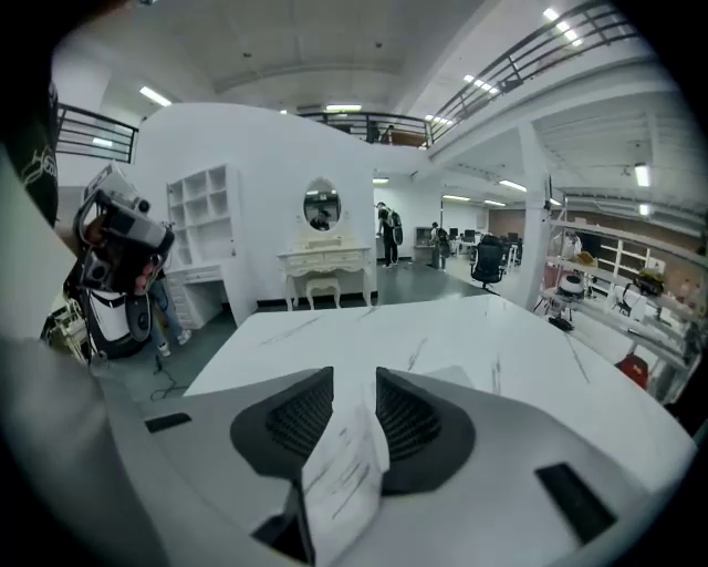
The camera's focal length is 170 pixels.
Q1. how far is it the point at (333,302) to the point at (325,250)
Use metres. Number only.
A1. 0.822

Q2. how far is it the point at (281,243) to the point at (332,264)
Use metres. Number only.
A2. 0.786

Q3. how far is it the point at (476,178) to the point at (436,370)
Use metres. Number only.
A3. 5.579

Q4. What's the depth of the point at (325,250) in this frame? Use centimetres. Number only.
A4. 165.6

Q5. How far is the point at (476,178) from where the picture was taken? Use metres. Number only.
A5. 3.489

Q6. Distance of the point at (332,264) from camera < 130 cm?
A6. Nope.

